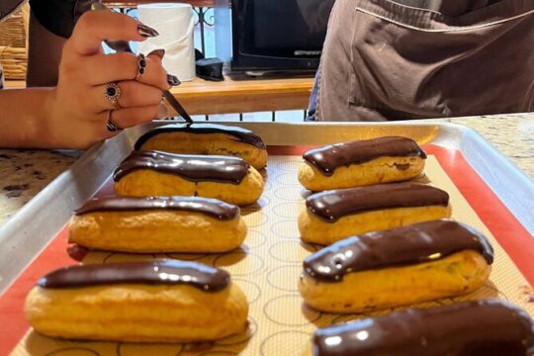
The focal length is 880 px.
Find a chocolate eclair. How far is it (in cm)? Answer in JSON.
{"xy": [137, 302], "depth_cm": 49.9}
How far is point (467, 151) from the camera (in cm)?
70.3
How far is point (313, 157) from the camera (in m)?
0.65
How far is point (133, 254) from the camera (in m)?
0.58
